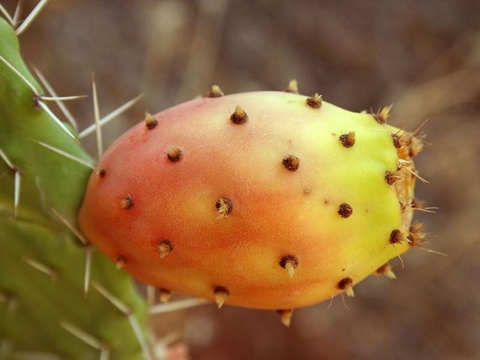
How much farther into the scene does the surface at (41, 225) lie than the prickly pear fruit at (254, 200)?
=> About 4.9cm
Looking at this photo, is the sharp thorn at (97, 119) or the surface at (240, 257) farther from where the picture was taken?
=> The sharp thorn at (97, 119)
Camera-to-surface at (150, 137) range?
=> About 19.1cm
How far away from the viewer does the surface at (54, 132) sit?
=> About 20.8cm
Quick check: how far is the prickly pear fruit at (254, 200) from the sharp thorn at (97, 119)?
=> About 6.3cm
